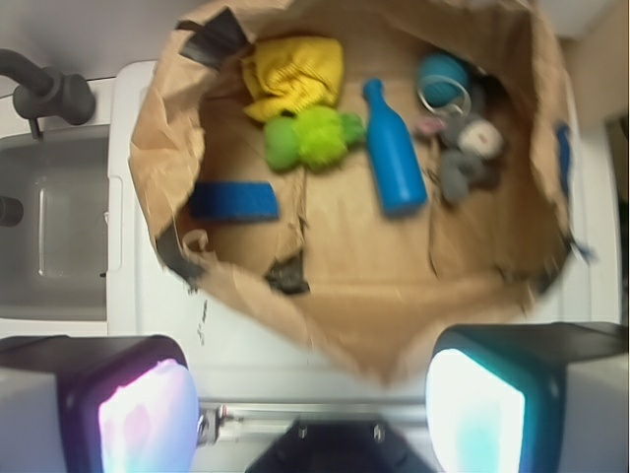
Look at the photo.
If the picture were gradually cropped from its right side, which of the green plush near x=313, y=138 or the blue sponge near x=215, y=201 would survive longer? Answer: the blue sponge
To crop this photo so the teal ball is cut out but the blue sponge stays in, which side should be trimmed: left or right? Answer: right
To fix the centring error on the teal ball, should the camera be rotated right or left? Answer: right
